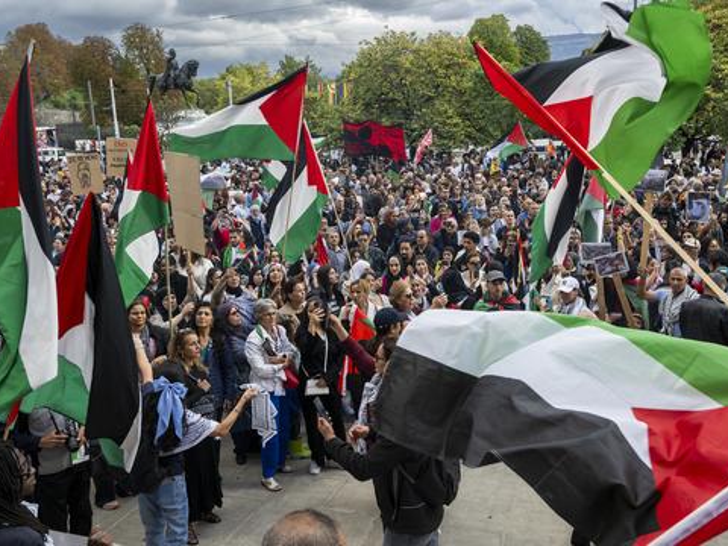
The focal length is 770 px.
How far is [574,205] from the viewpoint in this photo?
647 centimetres

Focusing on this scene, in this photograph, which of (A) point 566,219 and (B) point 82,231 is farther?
(A) point 566,219

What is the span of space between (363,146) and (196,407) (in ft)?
60.6

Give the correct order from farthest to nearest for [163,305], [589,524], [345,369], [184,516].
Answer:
[163,305], [345,369], [184,516], [589,524]

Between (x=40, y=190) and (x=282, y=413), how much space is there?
3237 millimetres

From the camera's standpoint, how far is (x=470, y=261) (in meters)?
9.95

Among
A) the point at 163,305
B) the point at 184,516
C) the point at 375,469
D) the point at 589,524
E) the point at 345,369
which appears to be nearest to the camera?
the point at 589,524

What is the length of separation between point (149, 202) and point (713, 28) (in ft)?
107

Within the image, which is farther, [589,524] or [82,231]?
[82,231]

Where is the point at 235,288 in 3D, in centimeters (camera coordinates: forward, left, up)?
(876, 143, -18)

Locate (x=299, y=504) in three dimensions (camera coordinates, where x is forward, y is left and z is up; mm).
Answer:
(6638, 548, -1978)

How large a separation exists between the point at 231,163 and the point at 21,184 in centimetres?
3874

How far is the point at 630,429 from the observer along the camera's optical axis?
2688 mm

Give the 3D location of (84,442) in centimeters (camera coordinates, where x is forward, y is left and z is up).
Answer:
(514, 182, -110)

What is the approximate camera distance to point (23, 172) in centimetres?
465

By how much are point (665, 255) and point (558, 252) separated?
383 centimetres

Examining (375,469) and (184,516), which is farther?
(184,516)

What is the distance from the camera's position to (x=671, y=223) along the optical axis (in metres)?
14.5

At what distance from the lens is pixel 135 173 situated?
658 centimetres

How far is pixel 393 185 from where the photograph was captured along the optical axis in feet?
78.1

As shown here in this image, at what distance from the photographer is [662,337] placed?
2906 millimetres

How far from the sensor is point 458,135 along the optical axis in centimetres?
3805

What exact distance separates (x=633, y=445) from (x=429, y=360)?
90 cm
